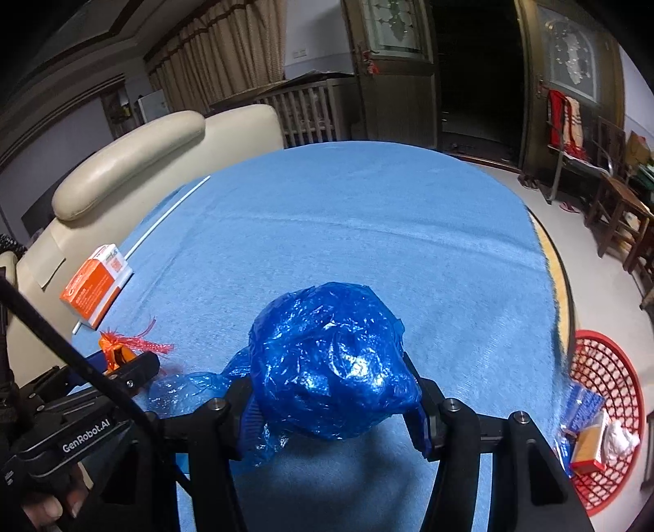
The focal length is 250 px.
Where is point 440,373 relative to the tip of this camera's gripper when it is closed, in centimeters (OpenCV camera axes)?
(8.3, 2.9, 4.2)

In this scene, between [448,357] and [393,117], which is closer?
[448,357]

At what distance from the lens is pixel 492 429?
6.3 centimetres

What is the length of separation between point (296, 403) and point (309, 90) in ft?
7.452

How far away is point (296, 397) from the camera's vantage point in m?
0.077

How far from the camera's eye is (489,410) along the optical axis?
14.1 cm

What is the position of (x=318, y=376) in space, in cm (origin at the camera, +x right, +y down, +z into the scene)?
(-0.4, 2.8, 7.7)

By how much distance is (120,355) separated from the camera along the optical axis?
5.50 inches

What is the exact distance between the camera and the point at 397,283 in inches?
9.49

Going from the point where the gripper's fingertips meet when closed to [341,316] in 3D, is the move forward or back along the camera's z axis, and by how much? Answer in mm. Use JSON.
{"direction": "back", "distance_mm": 37}

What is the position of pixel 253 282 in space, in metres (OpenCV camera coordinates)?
(-0.086, -0.006, 0.274)

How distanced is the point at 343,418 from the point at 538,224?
397mm

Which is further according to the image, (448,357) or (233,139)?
(233,139)

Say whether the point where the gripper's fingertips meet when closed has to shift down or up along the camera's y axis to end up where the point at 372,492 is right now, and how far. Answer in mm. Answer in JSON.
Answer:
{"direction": "down", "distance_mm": 95}

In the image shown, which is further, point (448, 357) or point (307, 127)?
point (307, 127)

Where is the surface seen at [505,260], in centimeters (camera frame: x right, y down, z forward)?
(20.1, -3.0, 23.7)

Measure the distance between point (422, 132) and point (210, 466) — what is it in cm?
251.5

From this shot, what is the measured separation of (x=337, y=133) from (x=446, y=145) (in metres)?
1.442

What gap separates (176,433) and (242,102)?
273.1 cm

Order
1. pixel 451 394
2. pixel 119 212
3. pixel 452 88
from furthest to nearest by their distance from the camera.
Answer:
pixel 452 88 → pixel 119 212 → pixel 451 394

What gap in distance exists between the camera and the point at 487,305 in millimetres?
204

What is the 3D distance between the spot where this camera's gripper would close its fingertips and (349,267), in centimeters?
15.0

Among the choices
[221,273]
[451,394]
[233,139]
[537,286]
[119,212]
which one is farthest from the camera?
[233,139]

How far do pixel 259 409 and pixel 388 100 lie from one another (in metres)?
2.128

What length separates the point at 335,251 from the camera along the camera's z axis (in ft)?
0.950

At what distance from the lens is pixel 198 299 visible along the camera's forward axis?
27.1 cm

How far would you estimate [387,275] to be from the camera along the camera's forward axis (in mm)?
251
